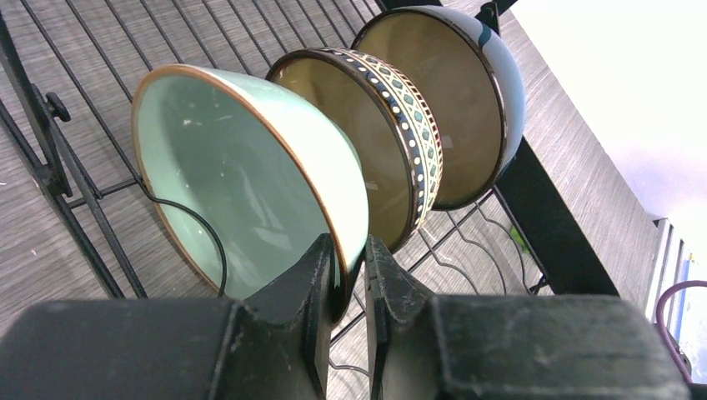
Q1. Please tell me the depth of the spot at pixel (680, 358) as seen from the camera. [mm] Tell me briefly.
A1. The depth is 432mm.

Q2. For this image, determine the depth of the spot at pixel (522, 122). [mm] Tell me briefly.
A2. Maybe 191mm.

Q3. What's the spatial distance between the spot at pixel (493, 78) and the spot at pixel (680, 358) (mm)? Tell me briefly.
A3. Approximately 491mm.

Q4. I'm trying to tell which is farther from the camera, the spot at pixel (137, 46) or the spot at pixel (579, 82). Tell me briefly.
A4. The spot at pixel (579, 82) is farther.

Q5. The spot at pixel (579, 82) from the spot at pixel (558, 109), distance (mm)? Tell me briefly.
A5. About 72mm, straight-line.

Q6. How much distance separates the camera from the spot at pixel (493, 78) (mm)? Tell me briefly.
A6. Roughly 168mm from the viewpoint.

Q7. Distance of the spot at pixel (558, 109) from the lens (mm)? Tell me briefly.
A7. I'd say 487mm.

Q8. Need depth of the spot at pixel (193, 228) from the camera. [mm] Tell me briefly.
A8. Roughly 185mm from the viewpoint.

